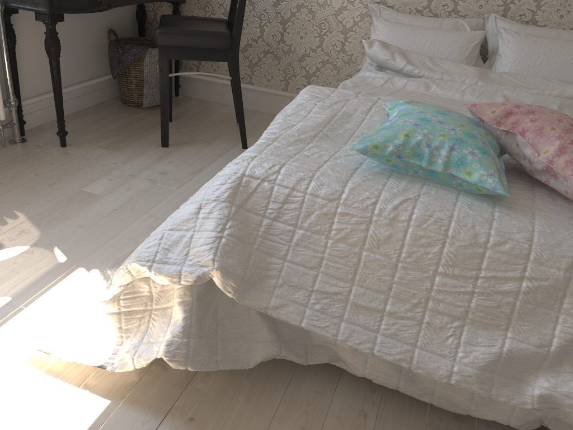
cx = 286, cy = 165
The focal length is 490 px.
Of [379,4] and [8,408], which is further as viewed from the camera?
[379,4]

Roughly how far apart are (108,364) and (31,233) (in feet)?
2.50

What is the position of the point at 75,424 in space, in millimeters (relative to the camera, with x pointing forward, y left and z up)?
(1085, 463, -569)

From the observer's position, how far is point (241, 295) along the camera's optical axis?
1.09m

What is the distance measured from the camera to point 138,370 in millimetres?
1229

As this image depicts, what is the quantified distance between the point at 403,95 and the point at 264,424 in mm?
1321

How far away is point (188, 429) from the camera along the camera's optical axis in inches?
43.2

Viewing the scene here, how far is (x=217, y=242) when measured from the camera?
3.61ft

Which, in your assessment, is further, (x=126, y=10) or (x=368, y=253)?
(x=126, y=10)

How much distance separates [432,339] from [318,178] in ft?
1.41

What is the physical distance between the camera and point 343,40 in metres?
2.79

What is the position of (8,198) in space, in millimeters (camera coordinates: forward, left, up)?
(1913, 1077, -129)

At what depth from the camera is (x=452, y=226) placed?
106 centimetres

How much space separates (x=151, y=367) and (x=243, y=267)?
15.8 inches

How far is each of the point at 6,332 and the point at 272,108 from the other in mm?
2056

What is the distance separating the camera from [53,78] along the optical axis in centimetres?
223

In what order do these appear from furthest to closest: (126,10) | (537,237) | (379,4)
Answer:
(126,10) > (379,4) > (537,237)

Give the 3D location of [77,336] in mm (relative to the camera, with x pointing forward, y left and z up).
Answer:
(1245, 527, -431)

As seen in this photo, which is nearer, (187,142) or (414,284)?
(414,284)

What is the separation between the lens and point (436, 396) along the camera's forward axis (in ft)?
3.72

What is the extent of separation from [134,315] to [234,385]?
0.98ft

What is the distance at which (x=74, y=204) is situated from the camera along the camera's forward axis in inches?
75.4

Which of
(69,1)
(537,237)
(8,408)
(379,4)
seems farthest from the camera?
(379,4)
